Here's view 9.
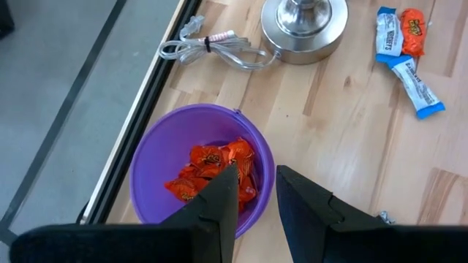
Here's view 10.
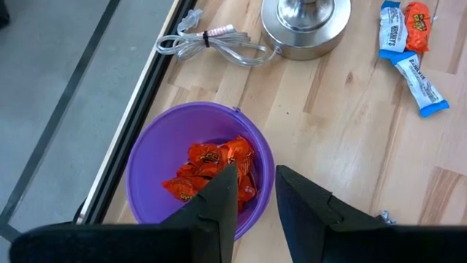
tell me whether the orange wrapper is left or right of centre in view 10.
right
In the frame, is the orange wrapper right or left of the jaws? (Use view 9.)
right
